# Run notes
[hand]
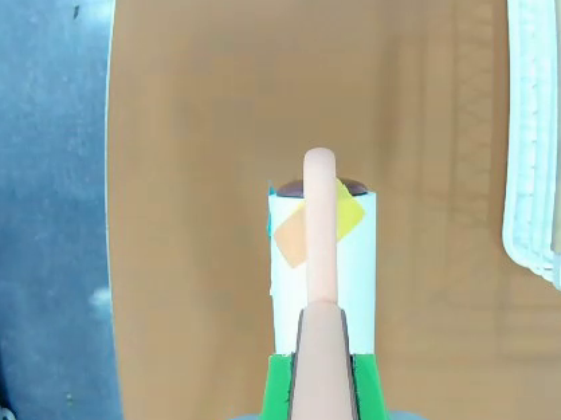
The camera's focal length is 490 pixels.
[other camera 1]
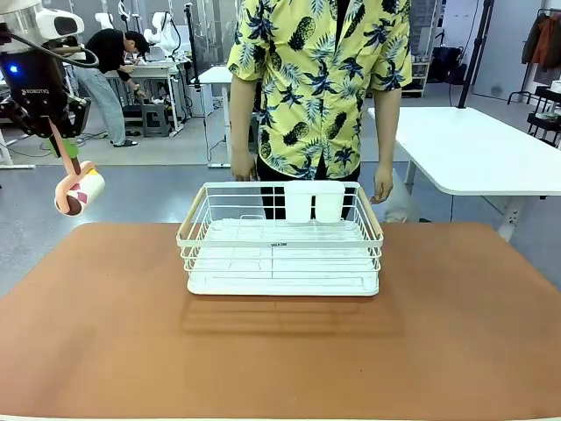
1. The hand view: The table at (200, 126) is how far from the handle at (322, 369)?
Approximately 365 millimetres
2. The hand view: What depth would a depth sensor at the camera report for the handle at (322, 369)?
Approximately 129 millimetres
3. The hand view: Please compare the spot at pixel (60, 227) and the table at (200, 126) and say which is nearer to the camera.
The table at (200, 126)
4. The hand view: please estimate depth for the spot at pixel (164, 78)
Approximately 461 millimetres
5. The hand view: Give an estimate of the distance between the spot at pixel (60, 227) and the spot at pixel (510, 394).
Approximately 1306 millimetres
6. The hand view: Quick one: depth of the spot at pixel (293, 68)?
Approximately 447 millimetres
